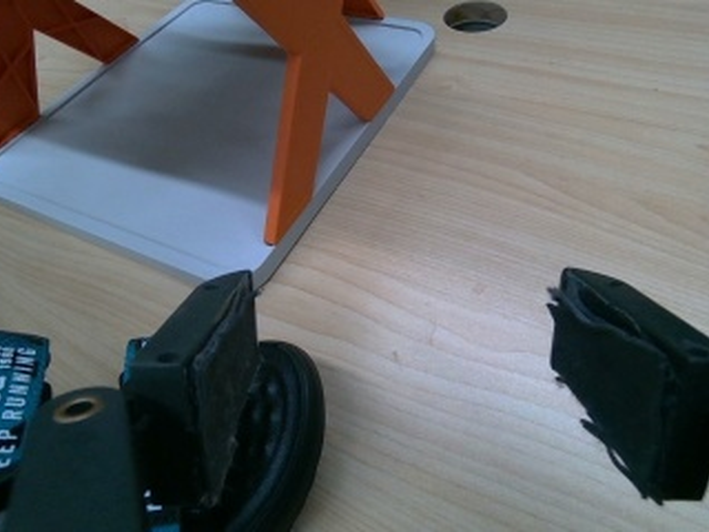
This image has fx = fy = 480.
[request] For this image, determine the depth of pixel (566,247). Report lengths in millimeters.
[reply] approx. 239 mm
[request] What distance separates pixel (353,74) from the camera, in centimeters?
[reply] approx. 26.3 cm
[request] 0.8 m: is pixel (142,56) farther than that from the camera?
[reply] no
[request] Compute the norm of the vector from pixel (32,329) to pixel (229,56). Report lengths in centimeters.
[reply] approx. 24.0 cm
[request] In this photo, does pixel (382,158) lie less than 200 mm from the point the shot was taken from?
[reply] no
